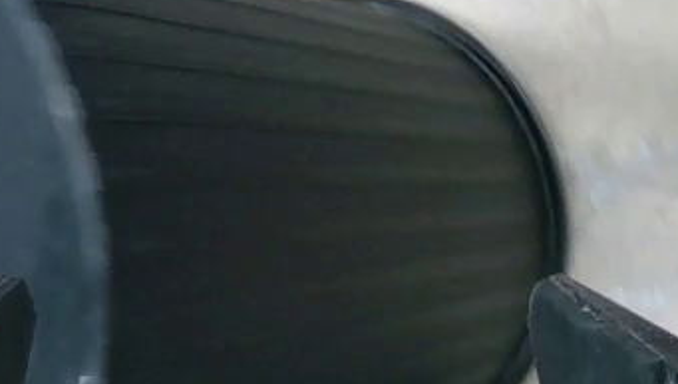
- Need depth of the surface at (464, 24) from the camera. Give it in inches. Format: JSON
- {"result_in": 16.0}
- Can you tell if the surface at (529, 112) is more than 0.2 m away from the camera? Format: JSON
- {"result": true}
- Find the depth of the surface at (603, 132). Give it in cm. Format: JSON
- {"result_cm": 38.0}
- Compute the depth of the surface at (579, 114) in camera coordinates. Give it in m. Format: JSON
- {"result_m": 0.384}
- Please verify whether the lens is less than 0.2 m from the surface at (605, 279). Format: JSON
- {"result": false}
